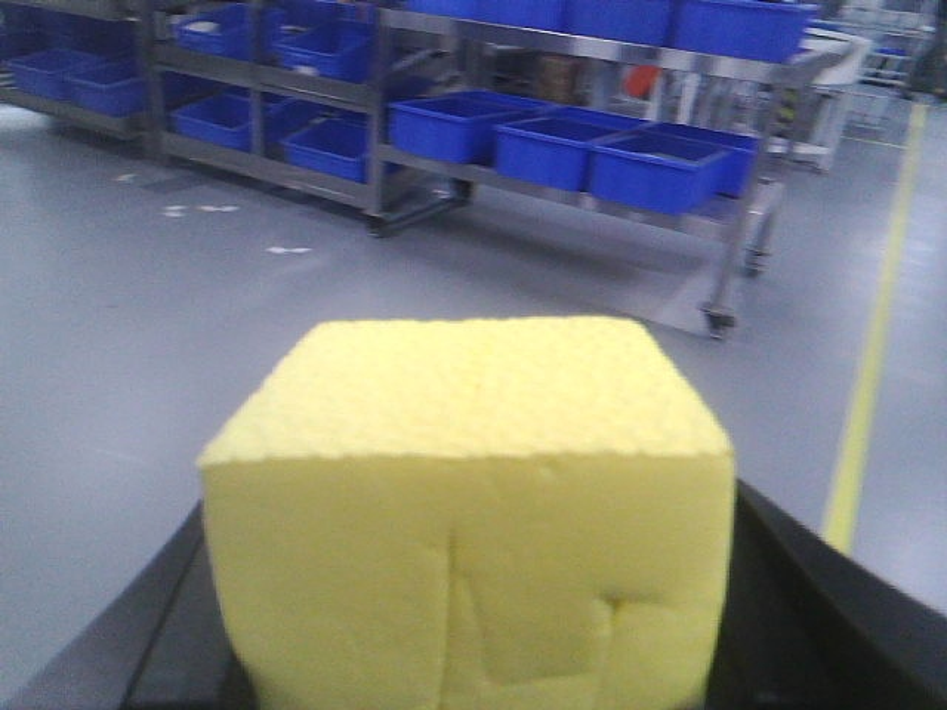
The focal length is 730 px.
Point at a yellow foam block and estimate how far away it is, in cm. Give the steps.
Position in the image: (471, 518)
Edge pixels: (203, 513), (733, 513)
Size in pixels = 733 - 203 = 530 px
Real size ≈ 5.7 cm
Distance = focal length × real size / size in pixels = 730 × 5.7 / 530 = 7.9 cm
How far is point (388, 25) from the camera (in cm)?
267.3
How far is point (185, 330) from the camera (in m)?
2.157
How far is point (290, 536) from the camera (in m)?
0.077
